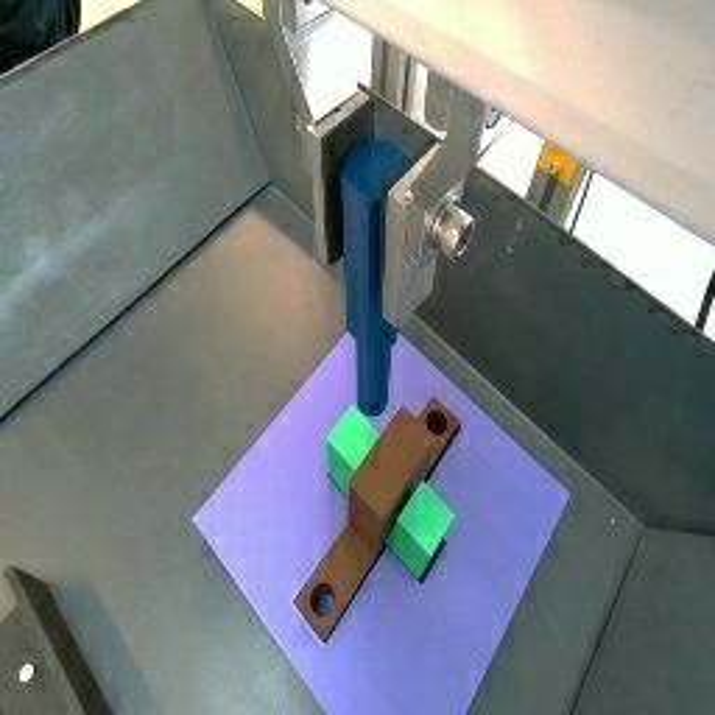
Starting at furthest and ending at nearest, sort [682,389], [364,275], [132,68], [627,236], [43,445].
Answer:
[627,236] > [132,68] > [43,445] > [682,389] > [364,275]

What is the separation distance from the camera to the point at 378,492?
0.959 feet

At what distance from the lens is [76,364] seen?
18.99 inches

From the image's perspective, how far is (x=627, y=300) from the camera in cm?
34.3

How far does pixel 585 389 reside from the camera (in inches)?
16.05

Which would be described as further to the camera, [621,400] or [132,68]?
[132,68]

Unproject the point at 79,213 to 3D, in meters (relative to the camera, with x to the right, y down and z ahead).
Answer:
(-0.301, -0.120, 0.482)

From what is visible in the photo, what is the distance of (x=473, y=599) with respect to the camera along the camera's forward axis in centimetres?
33.9

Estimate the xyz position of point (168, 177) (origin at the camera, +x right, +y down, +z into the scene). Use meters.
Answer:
(-0.221, -0.166, 0.531)

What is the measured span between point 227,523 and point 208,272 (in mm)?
266

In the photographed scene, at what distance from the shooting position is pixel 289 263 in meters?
0.546

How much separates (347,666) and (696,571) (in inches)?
11.70

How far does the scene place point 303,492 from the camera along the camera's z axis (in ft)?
1.221

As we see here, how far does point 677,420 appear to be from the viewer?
0.355 metres

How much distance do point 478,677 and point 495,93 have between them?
331mm

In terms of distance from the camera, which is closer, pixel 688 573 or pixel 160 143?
pixel 688 573

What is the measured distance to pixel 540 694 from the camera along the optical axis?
0.361 meters

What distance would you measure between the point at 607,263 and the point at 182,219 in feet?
1.522

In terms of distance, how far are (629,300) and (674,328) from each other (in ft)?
0.110

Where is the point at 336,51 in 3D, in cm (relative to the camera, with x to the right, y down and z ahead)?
(-0.4, -6.4, 12.1)

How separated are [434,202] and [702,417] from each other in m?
0.350

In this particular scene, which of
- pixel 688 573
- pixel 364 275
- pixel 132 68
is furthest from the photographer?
pixel 132 68

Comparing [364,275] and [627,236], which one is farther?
[627,236]
